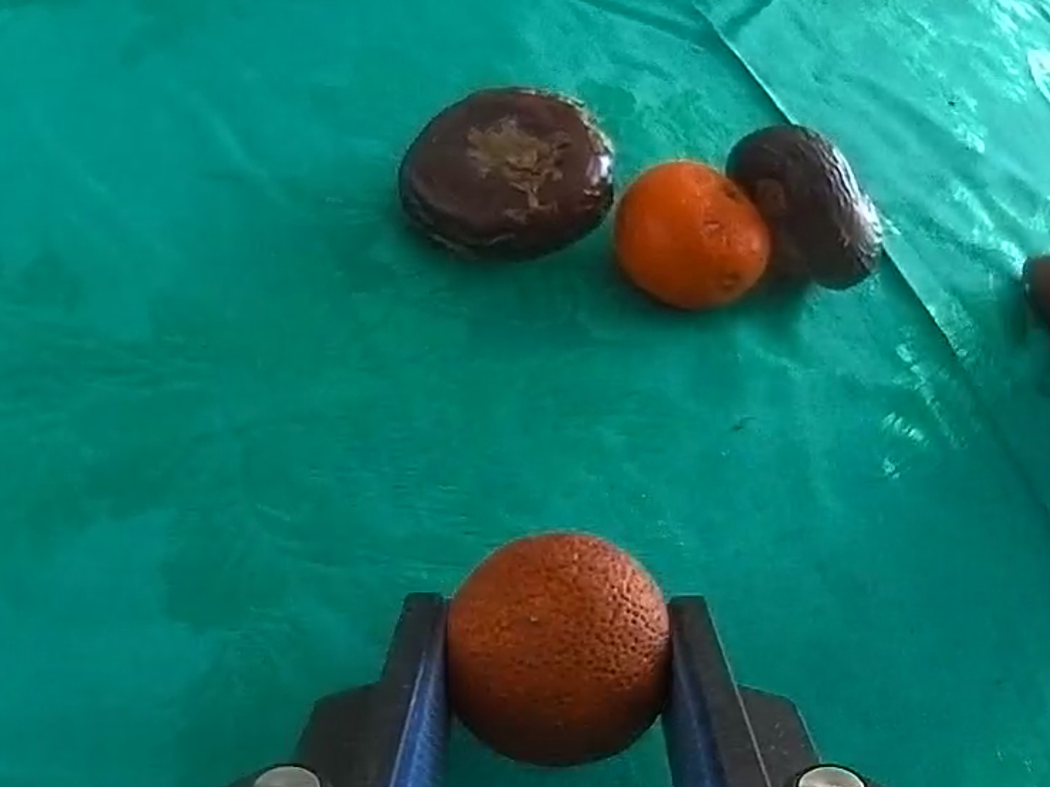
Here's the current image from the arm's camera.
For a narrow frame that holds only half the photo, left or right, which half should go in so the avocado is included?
right

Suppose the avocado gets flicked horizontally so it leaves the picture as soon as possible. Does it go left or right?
right

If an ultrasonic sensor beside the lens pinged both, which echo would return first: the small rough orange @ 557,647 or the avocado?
the small rough orange

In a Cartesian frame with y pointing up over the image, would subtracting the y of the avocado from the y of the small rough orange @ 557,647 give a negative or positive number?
negative

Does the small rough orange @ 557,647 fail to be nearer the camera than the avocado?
no

